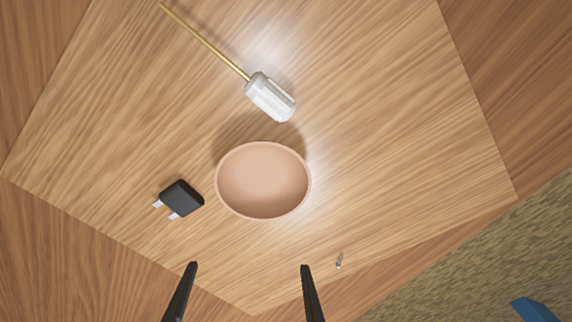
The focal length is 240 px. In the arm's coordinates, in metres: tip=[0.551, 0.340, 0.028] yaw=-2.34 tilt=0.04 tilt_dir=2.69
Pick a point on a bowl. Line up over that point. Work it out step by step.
Bowl: pixel (262, 181)
Spot straight below the gripper: (255, 168)
Gap right in the image ~ 0.007 m
Gap up in the image ~ -0.014 m
Image right, in the arm's axes = (cos(yaw), sin(yaw)) = (cos(-2.34), sin(-2.34)) = (-0.696, -0.718)
Image up, in the arm's axes = (-sin(yaw), cos(yaw)) = (0.718, -0.696)
Move = gap right * image right + gap up * image up = 0.007 * (-0.696, -0.718) + (-0.014) * (0.718, -0.696) = (-0.015, 0.005) m
New position = tip + move = (0.551, 0.340) + (-0.015, 0.005) = (0.536, 0.345) m
Distance to move = sqrt((-0.015)**2 + 0.005**2) = 0.016 m
Lined up before moving (within 0.02 m)? 0.016 < 0.02, so yes
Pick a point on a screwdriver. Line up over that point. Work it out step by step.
Screwdriver: pixel (255, 86)
Spot straight below the gripper: (255, 168)
Gap right in the image ~ 0.001 m
Gap up in the image ~ 0.082 m
Image right, in the arm's axes = (cos(yaw), sin(yaw)) = (cos(-2.34), sin(-2.34)) = (-0.696, -0.718)
Image up, in the arm's axes = (-sin(yaw), cos(yaw)) = (0.718, -0.696)
Move = gap right * image right + gap up * image up = 0.001 * (-0.696, -0.718) + 0.082 * (0.718, -0.696) = (0.058, -0.058) m
New position = tip + move = (0.551, 0.340) + (0.058, -0.058) = (0.609, 0.282) m
Distance to move = sqrt(0.058**2 + (-0.058)**2) = 0.082 m
Lined up before moving (within 0.02 m)? 0.082 >= 0.02, so no
